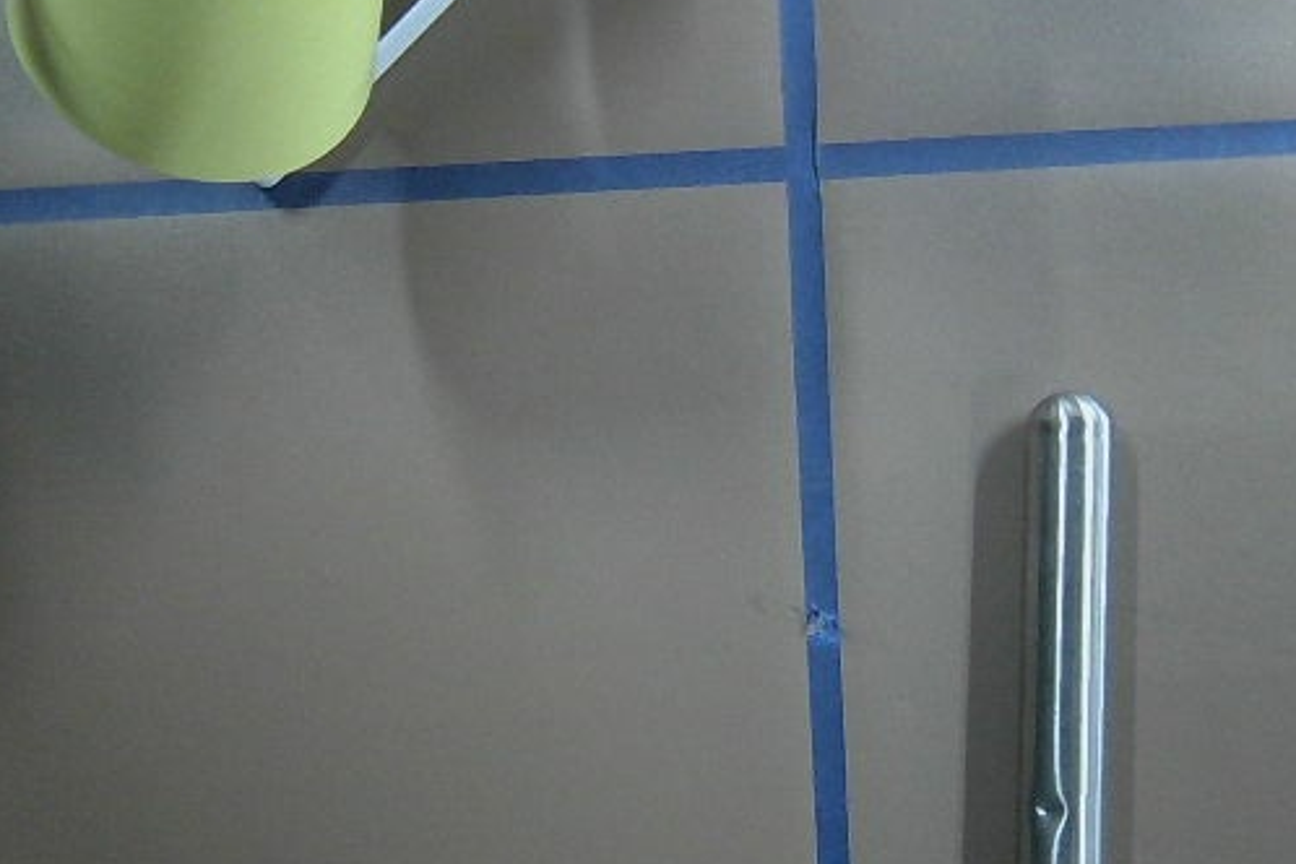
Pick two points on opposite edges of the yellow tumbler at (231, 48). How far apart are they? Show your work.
Physical span ≈ 6.9 cm
Endpoints: (16, 48), (373, 48)
Span in pixels = 373 - 16 = 357 px
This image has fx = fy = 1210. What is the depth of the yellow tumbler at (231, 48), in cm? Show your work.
Depth = focal length * physical span / span in pixels = 1210 * 6.9 / 357 = 23.4 cm
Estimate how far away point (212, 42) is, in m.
0.226
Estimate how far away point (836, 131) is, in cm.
34.6
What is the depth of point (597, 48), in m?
0.343
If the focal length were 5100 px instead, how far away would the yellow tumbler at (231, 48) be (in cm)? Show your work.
Depth = focal length * physical span / span in pixels = 5100 * 6.9 / 357 = 98.6 cm
